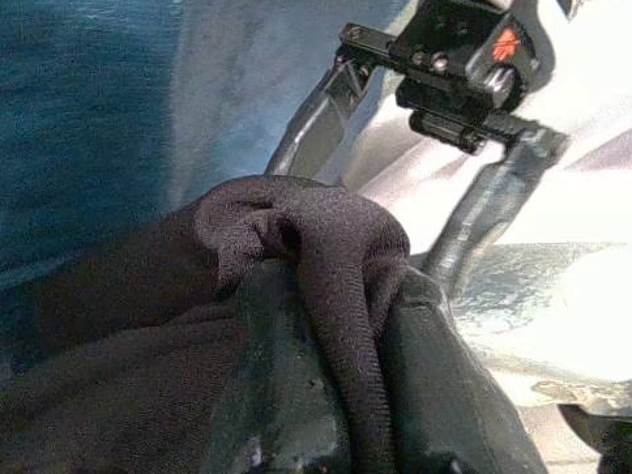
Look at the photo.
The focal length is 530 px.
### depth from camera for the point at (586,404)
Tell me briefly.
26 centimetres from the camera.

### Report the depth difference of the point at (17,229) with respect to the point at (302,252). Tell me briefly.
Around 14 centimetres deeper.

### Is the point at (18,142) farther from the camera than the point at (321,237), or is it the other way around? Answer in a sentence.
I think the point at (18,142).

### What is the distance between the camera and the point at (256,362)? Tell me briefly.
Approximately 7 centimetres.

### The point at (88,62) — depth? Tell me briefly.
Approximately 19 centimetres.

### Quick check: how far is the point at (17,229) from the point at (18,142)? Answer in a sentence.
I get 5 centimetres.

